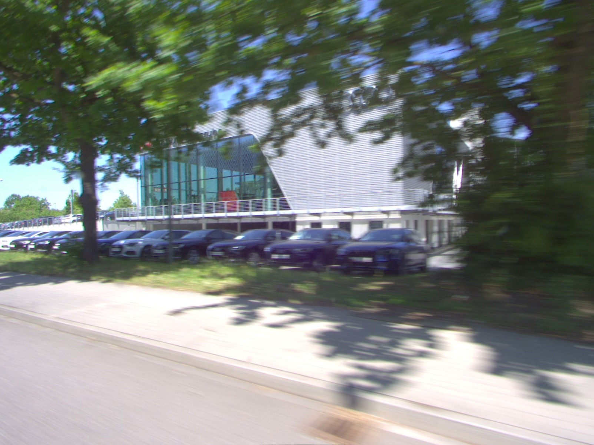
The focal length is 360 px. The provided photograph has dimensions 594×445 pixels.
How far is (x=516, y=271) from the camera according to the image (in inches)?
227

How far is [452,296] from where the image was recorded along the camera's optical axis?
5.75m

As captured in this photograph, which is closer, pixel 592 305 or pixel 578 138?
pixel 592 305

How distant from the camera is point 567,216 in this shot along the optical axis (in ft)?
16.8

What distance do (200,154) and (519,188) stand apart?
30.1 ft

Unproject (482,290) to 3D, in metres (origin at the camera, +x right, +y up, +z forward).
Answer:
(2.96, -1.04, 5.76)

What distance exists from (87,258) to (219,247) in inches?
165

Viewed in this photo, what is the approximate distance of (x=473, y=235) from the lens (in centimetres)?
614

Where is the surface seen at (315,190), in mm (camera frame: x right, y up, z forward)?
(1459, 2429, 28478)

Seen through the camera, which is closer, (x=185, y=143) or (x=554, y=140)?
(x=554, y=140)

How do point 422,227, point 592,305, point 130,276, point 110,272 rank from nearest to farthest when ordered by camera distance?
1. point 592,305
2. point 130,276
3. point 110,272
4. point 422,227

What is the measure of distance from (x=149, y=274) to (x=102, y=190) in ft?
14.2

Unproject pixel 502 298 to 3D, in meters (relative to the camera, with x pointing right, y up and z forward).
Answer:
(3.01, -1.08, 5.29)

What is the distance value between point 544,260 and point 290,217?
24986 mm

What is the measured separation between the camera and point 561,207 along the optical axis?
16.7ft

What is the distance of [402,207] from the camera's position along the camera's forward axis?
23224mm

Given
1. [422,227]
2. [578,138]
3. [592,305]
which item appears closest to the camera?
[592,305]

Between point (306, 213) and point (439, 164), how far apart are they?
58.9 feet

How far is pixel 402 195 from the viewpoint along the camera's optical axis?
2484 cm

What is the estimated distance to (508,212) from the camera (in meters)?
5.50

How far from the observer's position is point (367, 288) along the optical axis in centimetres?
678

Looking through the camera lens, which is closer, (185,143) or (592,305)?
(592,305)

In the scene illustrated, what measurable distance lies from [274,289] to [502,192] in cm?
425
